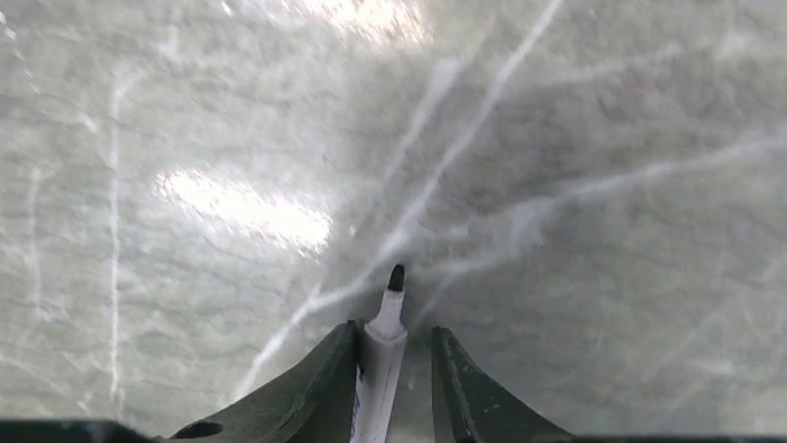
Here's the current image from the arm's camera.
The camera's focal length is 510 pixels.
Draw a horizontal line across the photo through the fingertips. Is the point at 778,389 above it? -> nope
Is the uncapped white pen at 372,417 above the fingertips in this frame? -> nope
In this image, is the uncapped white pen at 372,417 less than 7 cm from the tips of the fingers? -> yep
